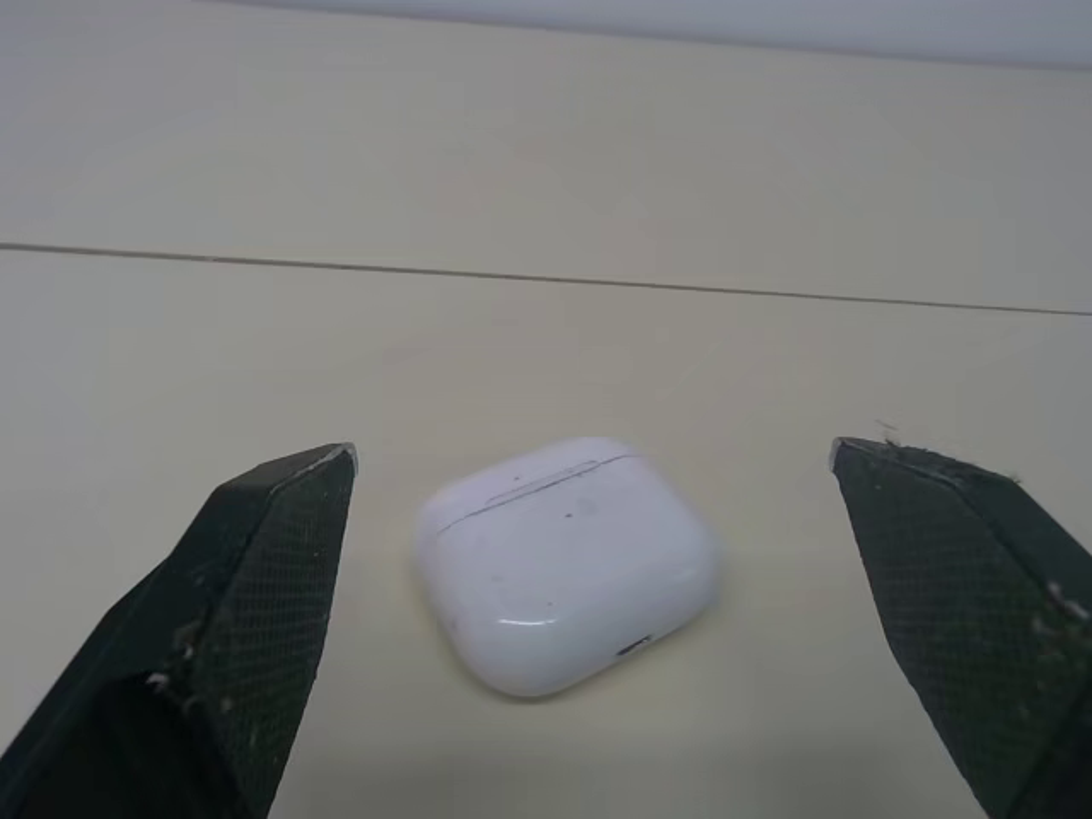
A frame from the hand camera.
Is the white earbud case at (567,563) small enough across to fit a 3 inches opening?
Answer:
Yes.
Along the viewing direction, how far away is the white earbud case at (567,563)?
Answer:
About 13.3 centimeters.
